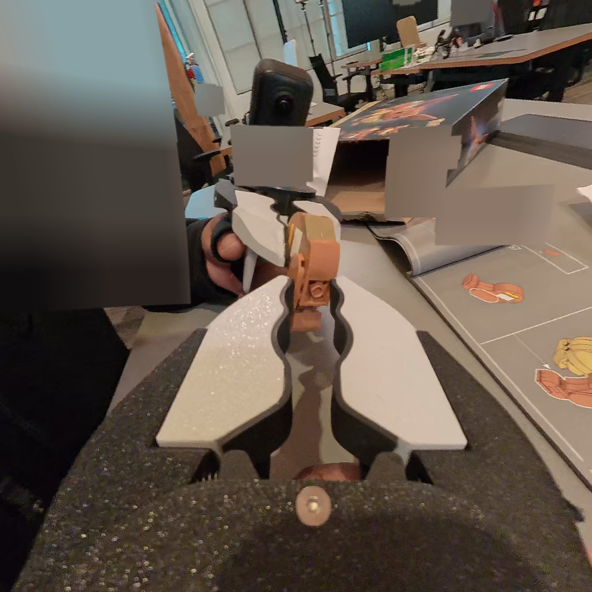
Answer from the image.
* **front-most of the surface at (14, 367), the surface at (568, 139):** The surface at (14, 367)
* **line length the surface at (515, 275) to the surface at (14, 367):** 14.9 inches
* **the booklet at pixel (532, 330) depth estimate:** 7.9 inches
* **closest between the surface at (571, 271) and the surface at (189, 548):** The surface at (189, 548)
